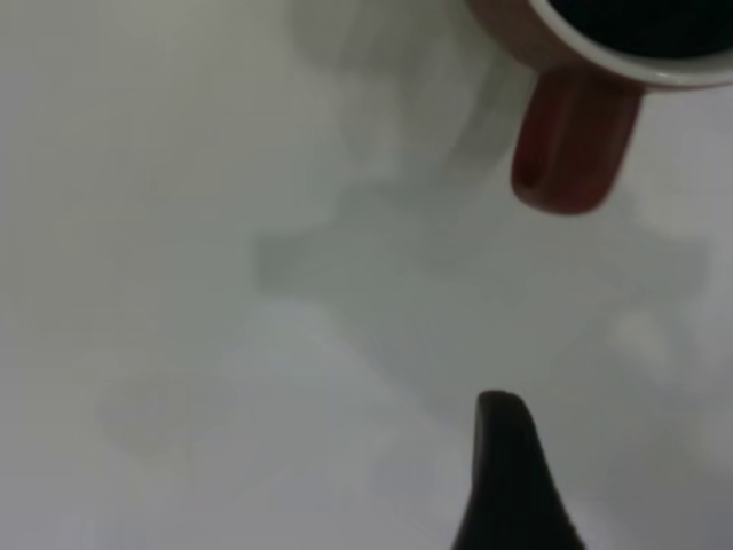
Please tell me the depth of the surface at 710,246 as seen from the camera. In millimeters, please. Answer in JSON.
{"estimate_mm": 257}
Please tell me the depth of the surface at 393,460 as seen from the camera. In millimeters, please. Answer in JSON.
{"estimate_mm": 300}
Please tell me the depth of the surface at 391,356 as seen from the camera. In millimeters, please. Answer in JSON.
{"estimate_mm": 283}
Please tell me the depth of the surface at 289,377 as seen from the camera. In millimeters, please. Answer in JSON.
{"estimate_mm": 290}
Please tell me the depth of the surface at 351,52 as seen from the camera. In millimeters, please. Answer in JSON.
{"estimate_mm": 243}
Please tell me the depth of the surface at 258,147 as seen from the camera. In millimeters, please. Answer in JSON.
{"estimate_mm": 257}
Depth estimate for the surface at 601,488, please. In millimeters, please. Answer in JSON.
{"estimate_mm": 298}
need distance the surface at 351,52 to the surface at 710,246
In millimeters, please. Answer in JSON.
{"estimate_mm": 147}
